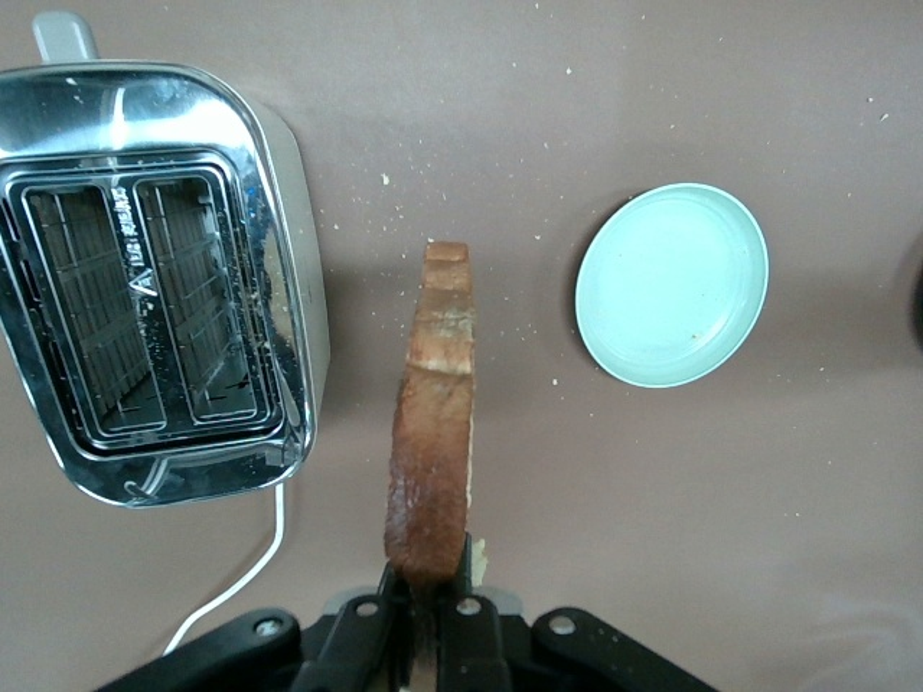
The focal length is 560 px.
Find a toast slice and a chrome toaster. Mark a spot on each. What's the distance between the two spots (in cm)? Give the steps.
Toast slice: pixel (433, 433), depth ≈ 13.1 cm
Chrome toaster: pixel (153, 281), depth ≈ 29.8 cm
Difference across the image ≈ 17.0 cm
Depth difference = 29.8 - 13.1 = 16.7 cm
Total distance = √(difference across the image² + depth difference²) = √(17.0² + 16.7²) = 23.8 cm
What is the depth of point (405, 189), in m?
0.481
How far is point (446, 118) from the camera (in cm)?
46.9
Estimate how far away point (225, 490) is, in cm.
34.3
